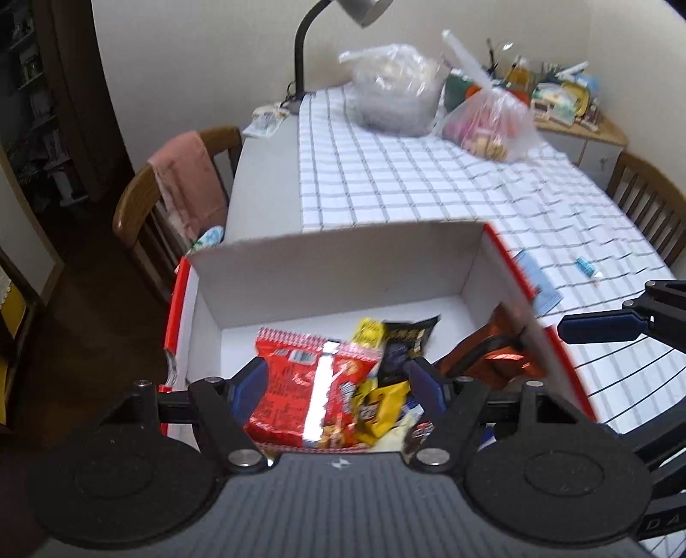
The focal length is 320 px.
<question>For this image, determine the depth of the spot at pixel x=111, y=310. Reply in plain English.</question>
<answer>1238 millimeters, roughly.</answer>
<question>For this image, determine the depth of the spot at pixel x=475, y=158. Reply in plain English.</question>
<answer>587 millimeters, roughly.</answer>
<question>For this image, determine the depth of the spot at pixel x=90, y=298. Reply in plain English.</question>
<answer>1293 millimeters, roughly.</answer>
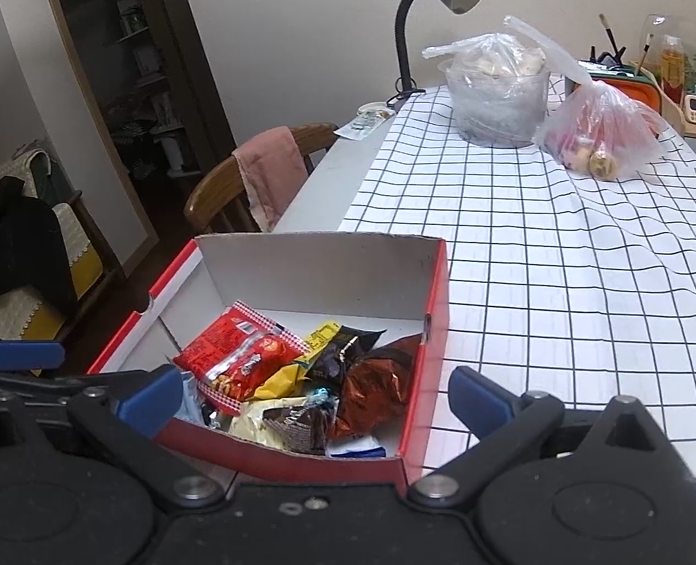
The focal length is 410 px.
<question>For this image, determine the depth of the spot at pixel x=384, y=290. Reply in plain English.</question>
<answer>418 millimeters, roughly.</answer>
<question>For this image, determine the depth of the spot at pixel x=390, y=226. Reply in plain English.</question>
<answer>577 millimeters, roughly.</answer>
<question>For this image, determine the depth of the spot at pixel x=183, y=236. Reply in plain English.</question>
<answer>2205 millimeters, roughly.</answer>
